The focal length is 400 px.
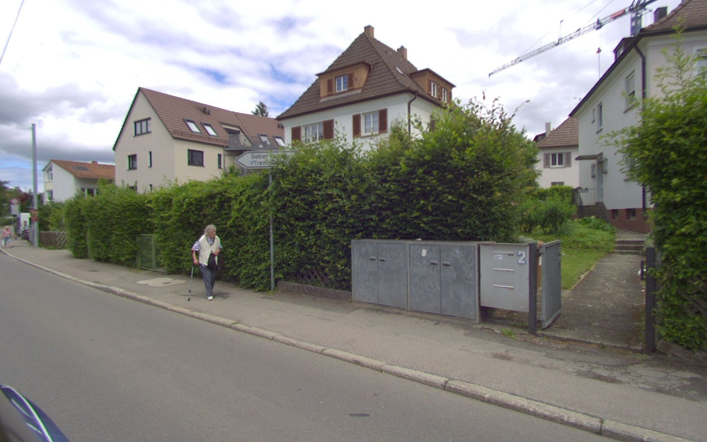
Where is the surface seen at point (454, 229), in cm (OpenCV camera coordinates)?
(162, 12, 639)

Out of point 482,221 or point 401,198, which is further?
point 401,198

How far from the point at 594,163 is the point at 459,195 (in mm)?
19704

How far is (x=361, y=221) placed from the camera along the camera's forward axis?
286 inches

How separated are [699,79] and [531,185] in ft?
8.54

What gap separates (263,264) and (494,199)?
5132 millimetres

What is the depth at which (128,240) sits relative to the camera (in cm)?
1427

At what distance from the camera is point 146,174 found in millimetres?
35045

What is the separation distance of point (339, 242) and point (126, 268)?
1074 centimetres

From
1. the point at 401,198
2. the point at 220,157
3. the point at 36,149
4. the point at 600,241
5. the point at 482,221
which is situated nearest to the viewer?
the point at 482,221

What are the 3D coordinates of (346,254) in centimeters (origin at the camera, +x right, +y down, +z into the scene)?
(-12, 59, 740)

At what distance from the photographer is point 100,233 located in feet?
53.0

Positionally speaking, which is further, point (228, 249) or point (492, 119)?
point (228, 249)

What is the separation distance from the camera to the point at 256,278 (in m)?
8.84

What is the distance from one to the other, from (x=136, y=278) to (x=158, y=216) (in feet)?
6.42

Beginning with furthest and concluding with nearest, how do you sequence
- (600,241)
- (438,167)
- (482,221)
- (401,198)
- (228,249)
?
1. (600,241)
2. (228,249)
3. (401,198)
4. (438,167)
5. (482,221)

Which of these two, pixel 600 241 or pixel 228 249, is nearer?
pixel 228 249

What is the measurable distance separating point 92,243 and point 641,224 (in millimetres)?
22188

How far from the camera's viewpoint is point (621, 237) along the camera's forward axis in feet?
44.6

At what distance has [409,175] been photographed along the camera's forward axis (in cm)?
676

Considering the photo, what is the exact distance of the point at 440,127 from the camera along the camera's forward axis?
23.0ft

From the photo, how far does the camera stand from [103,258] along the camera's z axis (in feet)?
53.2

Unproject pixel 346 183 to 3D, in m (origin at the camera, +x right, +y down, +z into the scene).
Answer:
(-0.12, -0.67, 7.43)
